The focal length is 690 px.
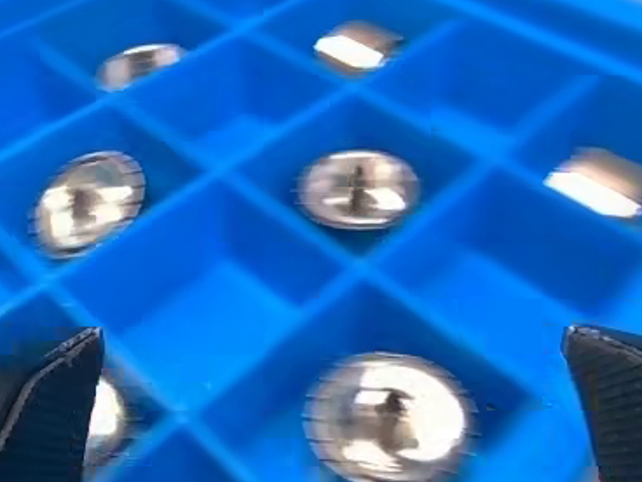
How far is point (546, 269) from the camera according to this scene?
0.207 meters

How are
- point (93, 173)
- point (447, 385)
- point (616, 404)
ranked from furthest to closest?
point (93, 173) → point (447, 385) → point (616, 404)

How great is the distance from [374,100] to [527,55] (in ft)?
0.171

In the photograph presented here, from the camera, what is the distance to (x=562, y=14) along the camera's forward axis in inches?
8.72

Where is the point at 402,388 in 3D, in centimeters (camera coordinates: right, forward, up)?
(1.9, 16.8, -3.6)

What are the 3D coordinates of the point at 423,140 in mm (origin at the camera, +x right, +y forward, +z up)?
(30, 212, 30)

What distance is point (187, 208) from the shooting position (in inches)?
7.75

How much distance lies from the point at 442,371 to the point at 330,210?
0.063 m

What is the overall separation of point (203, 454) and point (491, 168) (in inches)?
4.38

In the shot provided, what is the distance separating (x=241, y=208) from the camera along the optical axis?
0.665 feet

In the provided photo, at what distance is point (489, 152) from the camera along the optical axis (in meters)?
0.202

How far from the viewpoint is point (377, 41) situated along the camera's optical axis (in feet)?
0.816

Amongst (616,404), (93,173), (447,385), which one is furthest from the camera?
(93,173)

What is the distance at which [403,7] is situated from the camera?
0.817 feet

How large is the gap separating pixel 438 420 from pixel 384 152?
0.092 meters

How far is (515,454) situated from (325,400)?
0.176 feet

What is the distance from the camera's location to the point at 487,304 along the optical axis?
211 millimetres

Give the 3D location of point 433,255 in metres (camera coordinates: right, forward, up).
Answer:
(0.033, 0.206, -0.005)

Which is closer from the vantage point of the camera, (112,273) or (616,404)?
(616,404)

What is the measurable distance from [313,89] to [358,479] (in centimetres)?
13.0

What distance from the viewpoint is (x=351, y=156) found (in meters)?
0.221

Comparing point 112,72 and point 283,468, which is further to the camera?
point 112,72
